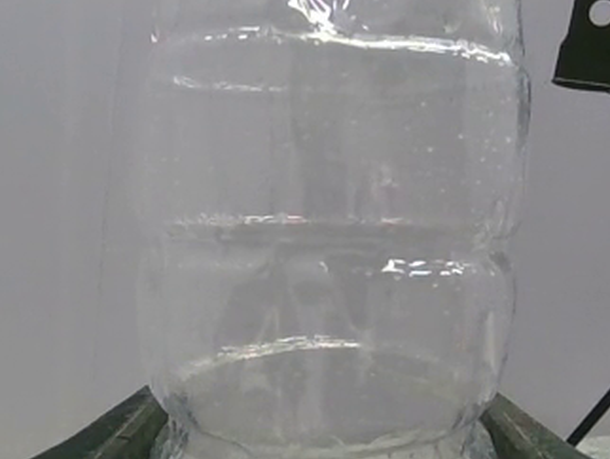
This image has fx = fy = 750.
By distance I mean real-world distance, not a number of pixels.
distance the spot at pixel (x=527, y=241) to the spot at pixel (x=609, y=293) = 16.0 cm
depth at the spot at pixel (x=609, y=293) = 95.6 cm
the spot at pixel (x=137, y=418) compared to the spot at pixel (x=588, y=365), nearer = the spot at pixel (x=137, y=418)
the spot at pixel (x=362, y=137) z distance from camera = 11.6 cm
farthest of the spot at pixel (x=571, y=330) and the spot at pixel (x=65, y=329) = the spot at pixel (x=571, y=330)
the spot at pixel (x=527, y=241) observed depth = 89.2 cm
